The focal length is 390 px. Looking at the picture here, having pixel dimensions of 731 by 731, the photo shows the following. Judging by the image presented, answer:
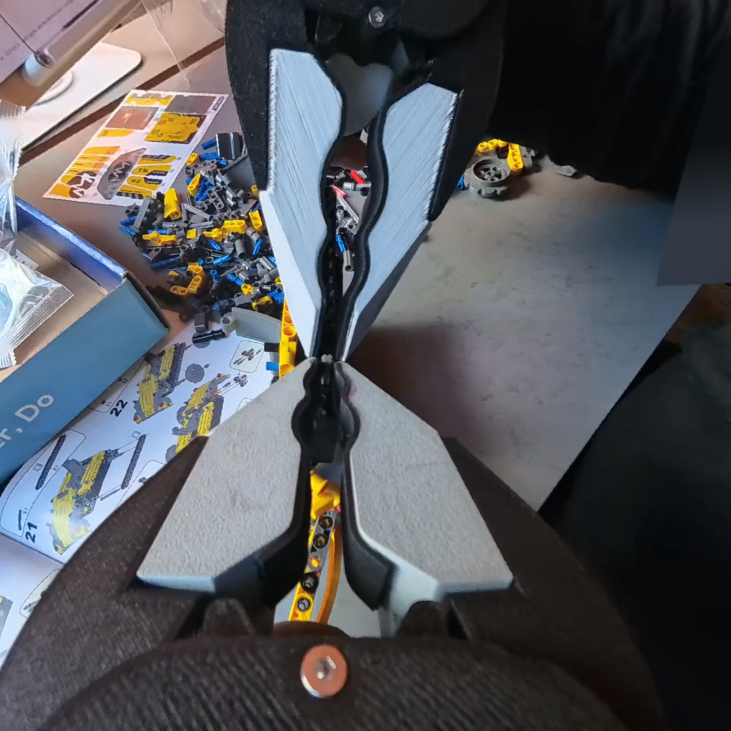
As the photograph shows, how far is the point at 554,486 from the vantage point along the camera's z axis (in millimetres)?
227

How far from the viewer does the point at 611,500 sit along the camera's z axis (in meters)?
0.20

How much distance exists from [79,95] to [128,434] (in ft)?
1.54

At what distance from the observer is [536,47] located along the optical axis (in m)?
0.23

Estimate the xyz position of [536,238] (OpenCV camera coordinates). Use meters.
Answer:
(0.129, -0.095, 0.327)

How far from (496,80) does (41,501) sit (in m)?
0.30

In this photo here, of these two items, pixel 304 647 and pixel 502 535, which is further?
pixel 502 535

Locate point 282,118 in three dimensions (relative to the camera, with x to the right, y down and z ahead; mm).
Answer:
(-29, -80, 134)

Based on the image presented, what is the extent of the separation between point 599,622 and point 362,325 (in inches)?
4.74

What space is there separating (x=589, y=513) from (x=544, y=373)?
0.09 meters

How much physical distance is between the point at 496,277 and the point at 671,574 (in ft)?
0.69

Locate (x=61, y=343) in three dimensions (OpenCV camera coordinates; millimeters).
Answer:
(-176, -11, 207)

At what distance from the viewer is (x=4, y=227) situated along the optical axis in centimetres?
27.1

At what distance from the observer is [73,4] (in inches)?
15.19

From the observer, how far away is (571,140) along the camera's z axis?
0.27m

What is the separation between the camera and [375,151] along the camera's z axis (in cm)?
14.7

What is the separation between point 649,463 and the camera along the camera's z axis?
196mm

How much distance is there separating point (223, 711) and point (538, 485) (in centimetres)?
21.9

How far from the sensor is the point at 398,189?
14.8 centimetres
